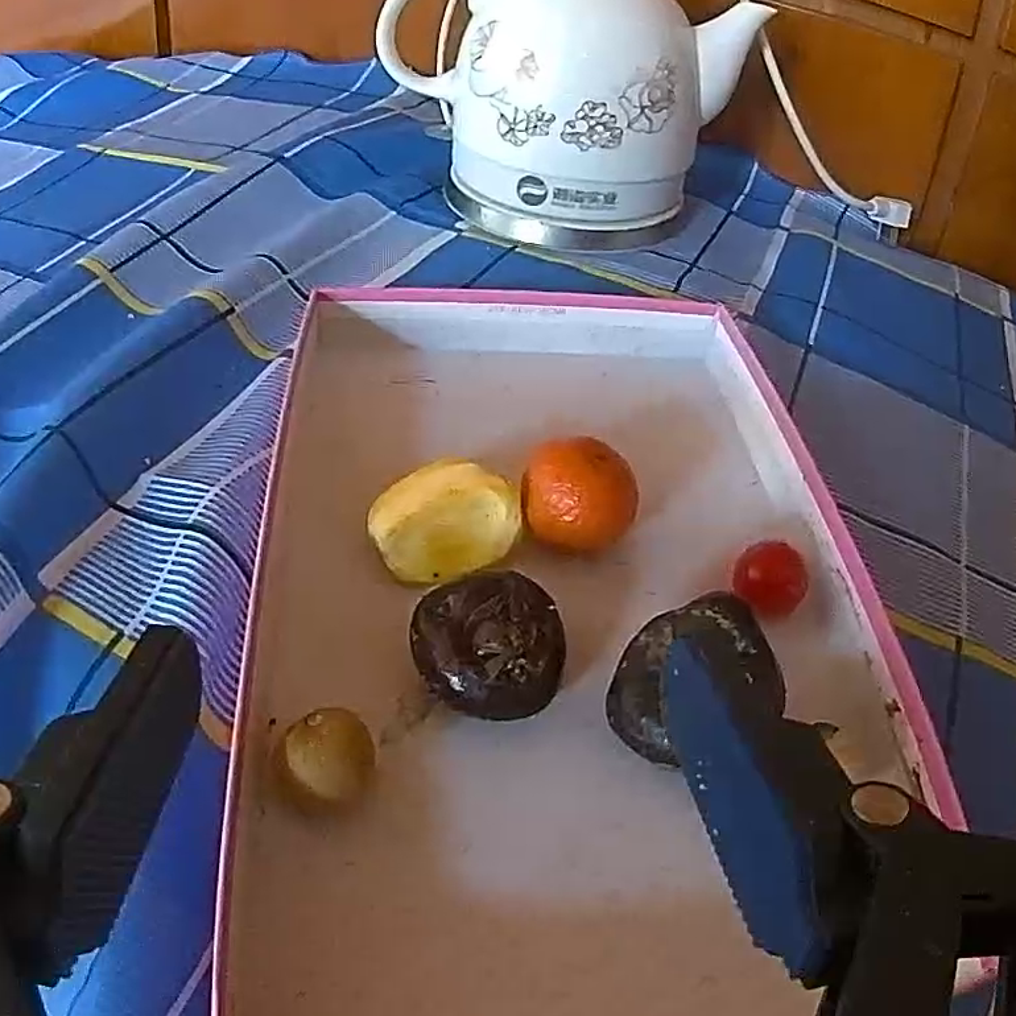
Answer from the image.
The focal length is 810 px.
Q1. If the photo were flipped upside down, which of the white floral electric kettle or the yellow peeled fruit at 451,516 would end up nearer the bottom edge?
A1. the white floral electric kettle

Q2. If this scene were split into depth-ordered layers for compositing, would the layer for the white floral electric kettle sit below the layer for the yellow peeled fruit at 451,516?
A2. yes

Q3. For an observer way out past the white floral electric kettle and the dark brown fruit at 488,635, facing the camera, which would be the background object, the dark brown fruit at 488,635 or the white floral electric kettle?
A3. the dark brown fruit

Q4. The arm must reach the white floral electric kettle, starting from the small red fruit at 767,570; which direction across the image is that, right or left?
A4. left

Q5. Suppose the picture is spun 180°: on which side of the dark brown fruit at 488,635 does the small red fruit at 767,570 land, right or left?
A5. left

